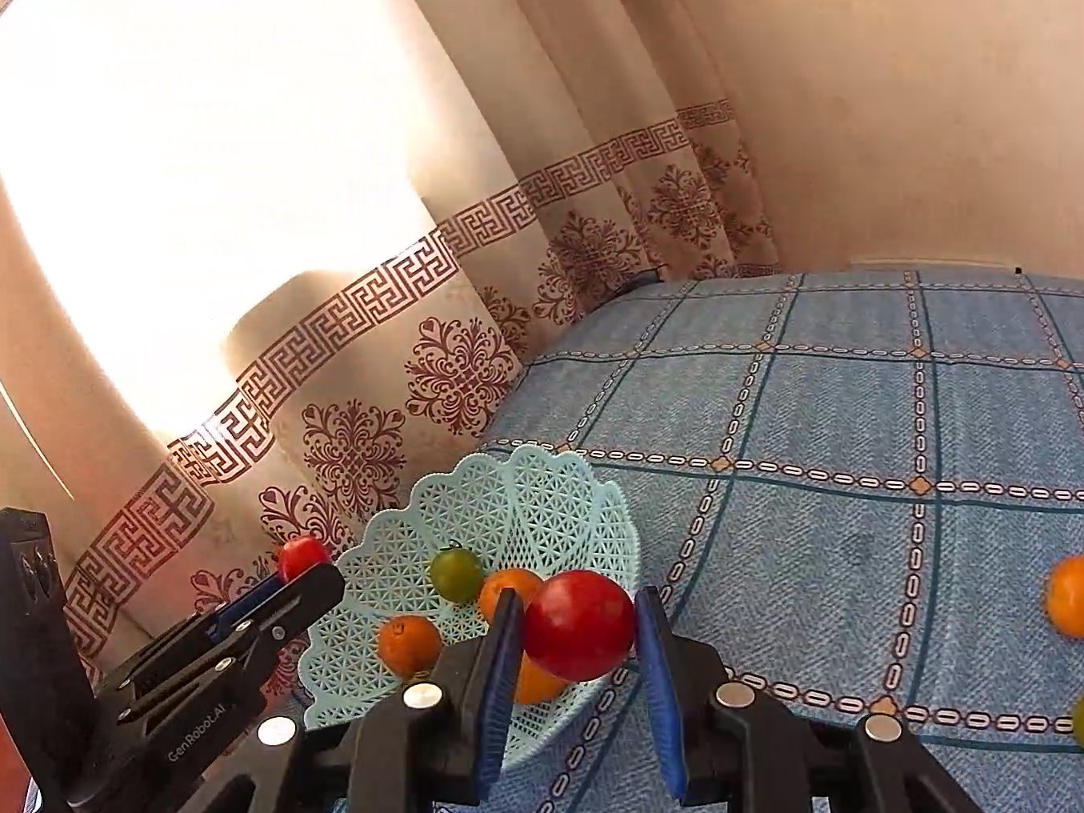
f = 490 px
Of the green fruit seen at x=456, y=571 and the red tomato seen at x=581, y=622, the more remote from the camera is the green fruit.
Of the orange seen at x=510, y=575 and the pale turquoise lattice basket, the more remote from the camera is the pale turquoise lattice basket.
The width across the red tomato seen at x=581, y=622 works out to 2.6 centimetres.
